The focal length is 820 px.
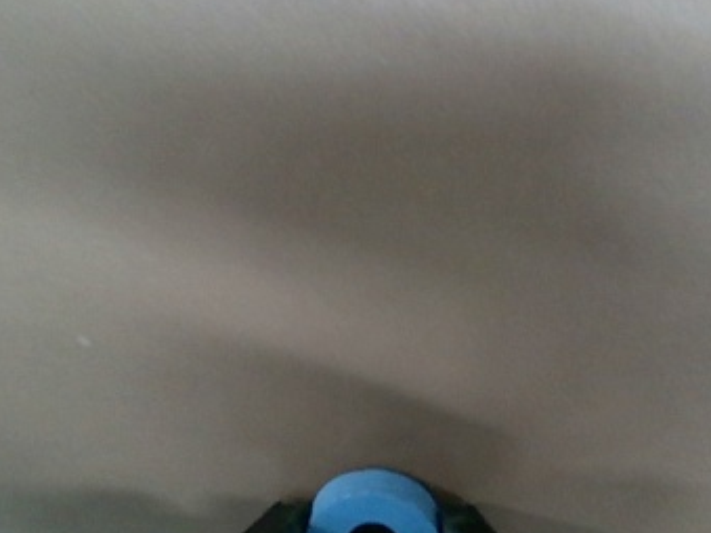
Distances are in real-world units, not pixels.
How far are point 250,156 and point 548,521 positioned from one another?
0.087 m

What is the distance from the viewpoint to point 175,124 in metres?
0.135

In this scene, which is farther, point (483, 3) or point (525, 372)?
point (525, 372)

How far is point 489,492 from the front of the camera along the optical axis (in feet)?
0.499

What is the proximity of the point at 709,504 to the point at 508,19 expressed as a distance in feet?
0.317

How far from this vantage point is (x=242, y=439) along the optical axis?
15.4 cm

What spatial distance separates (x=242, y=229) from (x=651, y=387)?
7.7 cm

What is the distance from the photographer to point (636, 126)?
127 millimetres

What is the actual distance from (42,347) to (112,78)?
0.167 ft

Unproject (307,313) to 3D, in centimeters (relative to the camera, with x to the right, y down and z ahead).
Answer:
(-0.8, 0.8, 14.4)

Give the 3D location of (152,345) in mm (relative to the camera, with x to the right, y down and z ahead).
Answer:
(-36, 14, 149)

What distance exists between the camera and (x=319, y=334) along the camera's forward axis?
14.5cm

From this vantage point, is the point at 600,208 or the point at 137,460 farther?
the point at 137,460

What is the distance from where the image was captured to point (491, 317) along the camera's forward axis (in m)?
0.140

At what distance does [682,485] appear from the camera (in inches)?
5.81

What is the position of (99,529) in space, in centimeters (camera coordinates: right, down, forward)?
(-4.9, 5.1, 16.4)

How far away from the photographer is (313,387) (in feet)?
0.487

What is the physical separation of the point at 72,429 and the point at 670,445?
0.110 m

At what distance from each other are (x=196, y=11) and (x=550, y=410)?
0.091m

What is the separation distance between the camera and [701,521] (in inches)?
5.90

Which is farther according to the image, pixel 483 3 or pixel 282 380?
pixel 282 380
